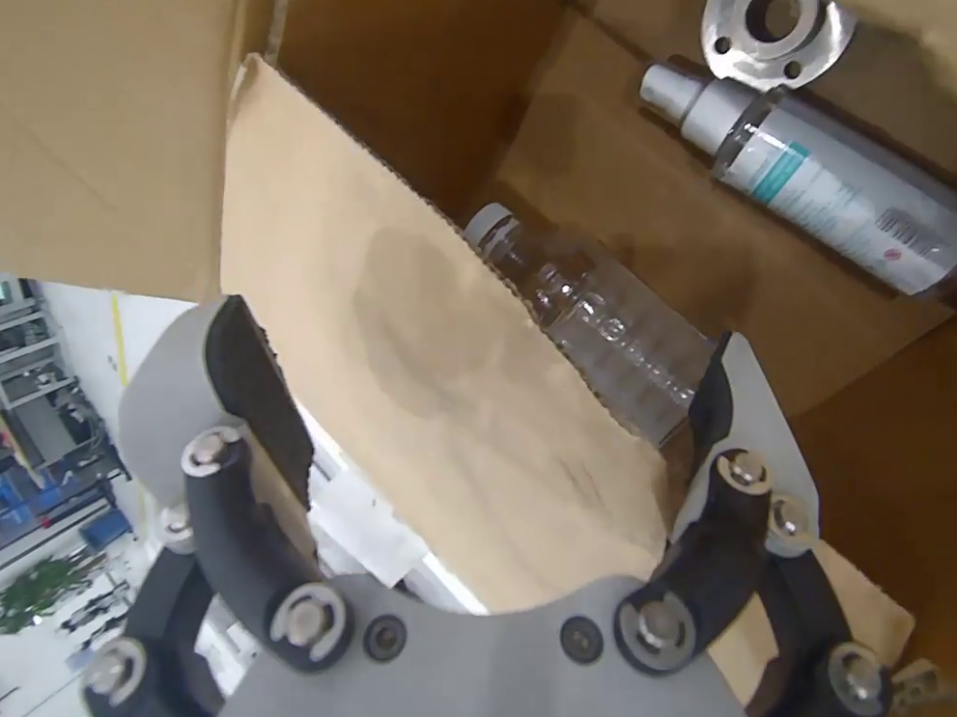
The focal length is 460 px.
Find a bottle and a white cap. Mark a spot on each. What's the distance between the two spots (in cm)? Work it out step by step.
Bottle: at (845, 190), depth ≈ 16.4 cm
White cap: at (708, 112), depth ≈ 18.3 cm
Difference across the image ≈ 5.6 cm
Depth difference = 18.3 - 16.4 = 1.9 cm
Total distance = sqrt(difference across the image^2 + depth difference^2) = sqrt(5.6^2 + 1.9^2) = 5.9 cm
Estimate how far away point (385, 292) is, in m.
0.136
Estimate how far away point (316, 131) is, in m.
0.128
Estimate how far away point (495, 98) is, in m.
0.236
